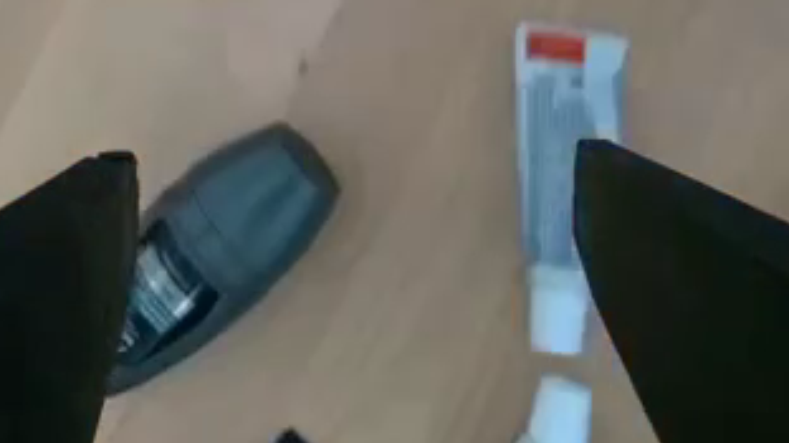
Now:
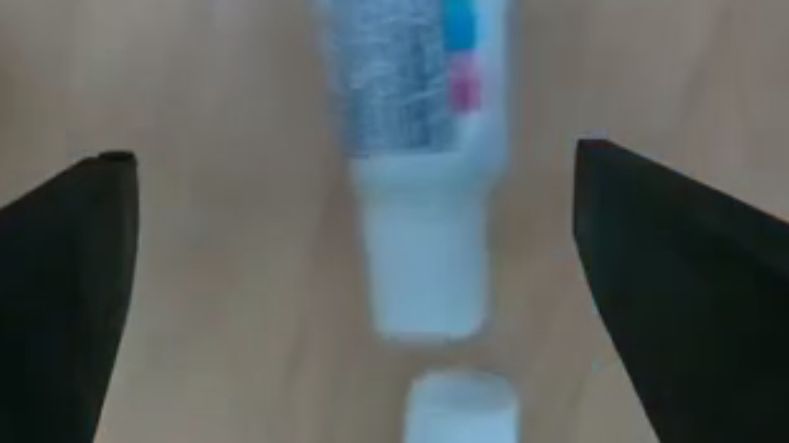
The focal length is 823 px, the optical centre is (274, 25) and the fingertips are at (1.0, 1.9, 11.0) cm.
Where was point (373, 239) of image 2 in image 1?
[534, 302]
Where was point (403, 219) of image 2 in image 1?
[549, 296]
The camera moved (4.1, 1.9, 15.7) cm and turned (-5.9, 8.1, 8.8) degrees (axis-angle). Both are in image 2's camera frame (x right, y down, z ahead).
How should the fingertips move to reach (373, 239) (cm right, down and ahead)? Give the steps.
Same point in image 1: (534, 302)
Lens distortion: small
With the camera's turn undone = (534, 302) rotated by (5.9, -8.1, -8.8) degrees = (436, 171)
Parallax in y = 171 - 239 = -68 px
Pixels from centre = 171 - 25 = 146 px
Depth = (focal length * move down - pixels from centre * move ahead) / parallax = (823 * 1.9 - 146 * 15.7) / (-68) = (1563.7 - 2292.2) / (-68) = -728.5 / (-68) = 10.7 cm
Right of the camera = (x - centre x) * depth / focal length = (373 - 274) * 10.7 / 823 = 1.3 cm
Down from the camera = (y - centre y) * depth / focal length = (239 - 25) * 10.7 / 823 = 2.8 cm
From the fingertips = (right, down, depth) - fingertips = (1.3, 2.8, 10.7) - (1.0, 1.9, 11.0) = (0.3, 0.9, -0.3) cm
Is that point where the fingertips would close? yes
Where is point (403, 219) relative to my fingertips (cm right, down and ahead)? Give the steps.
Same point in image 1: (549, 296)
Lens distortion: small
With the camera's turn undone = (549, 296) rotated by (5.9, -8.1, -8.8) degrees = (449, 163)
Parallax in y = 163 - 219 = -56 px
Pixels from centre = 163 - 25 = 138 px
Depth = (focal length * move down - pixels from centre * move ahead) / parallax = (823 * 1.9 - 138 * 15.7) / (-56) = (1563.7 - 2166.6) / (-56) = -602.9 / (-56) = 10.8 cm
Right of the camera = (x - centre x) * depth / focal length = (403 - 274) * 10.8 / 823 = 1.7 cm
Down from the camera = (y - centre y) * depth / focal length = (219 - 25) * 10.8 / 823 = 2.5 cm
From the fingertips = (right, down, depth) - fingertips = (1.7, 2.5, 10.8) - (1.0, 1.9, 11.0) = (0.7, 0.6, -0.2) cm
Is that point where the fingertips would close? yes
